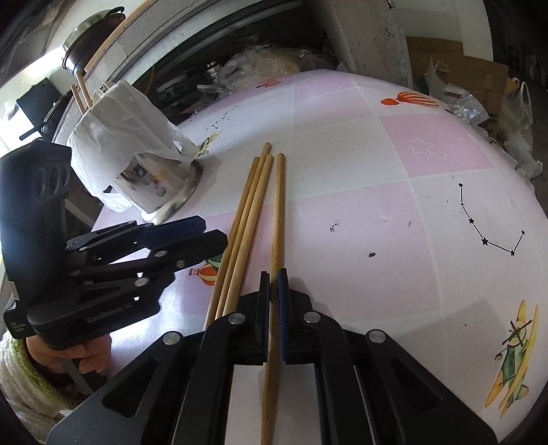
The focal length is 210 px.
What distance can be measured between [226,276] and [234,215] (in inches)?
2.43

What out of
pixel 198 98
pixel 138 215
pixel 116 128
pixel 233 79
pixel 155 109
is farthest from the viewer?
pixel 198 98

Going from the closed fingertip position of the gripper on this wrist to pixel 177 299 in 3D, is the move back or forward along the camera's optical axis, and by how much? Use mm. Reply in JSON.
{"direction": "forward", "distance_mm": 32}

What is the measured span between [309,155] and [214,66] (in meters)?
0.741

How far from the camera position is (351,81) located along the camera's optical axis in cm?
25.7

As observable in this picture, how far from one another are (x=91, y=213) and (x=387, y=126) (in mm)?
1313

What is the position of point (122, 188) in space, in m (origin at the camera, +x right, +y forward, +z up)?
(-0.177, 0.201, 0.045)

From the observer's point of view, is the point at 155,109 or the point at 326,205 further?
the point at 155,109

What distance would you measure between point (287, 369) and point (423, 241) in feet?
0.366

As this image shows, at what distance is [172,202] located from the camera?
23.5 centimetres

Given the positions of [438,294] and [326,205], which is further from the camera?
[326,205]

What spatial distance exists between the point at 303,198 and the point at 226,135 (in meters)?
0.201

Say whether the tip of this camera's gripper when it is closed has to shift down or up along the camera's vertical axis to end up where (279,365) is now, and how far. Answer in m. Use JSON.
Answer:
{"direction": "down", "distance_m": 0.044}

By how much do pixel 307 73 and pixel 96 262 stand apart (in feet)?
1.498

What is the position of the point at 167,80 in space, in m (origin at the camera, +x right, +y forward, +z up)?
(-0.434, 0.644, 0.610)

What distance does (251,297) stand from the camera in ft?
0.314

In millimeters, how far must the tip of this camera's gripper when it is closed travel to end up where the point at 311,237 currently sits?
41

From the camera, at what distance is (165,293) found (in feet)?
0.563

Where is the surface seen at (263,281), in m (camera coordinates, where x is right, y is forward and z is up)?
(-0.004, 0.110, -0.029)

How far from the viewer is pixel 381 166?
0.149 meters

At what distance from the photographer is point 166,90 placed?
645 millimetres

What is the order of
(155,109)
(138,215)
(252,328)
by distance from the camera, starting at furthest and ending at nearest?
(138,215), (155,109), (252,328)

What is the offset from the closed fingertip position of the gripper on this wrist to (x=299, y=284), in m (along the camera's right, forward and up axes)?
(0.017, -0.002, 0.000)

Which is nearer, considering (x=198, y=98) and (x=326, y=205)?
(x=326, y=205)

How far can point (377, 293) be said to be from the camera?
0.340 ft

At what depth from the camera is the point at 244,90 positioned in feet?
1.337

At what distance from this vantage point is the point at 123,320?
0.072 metres
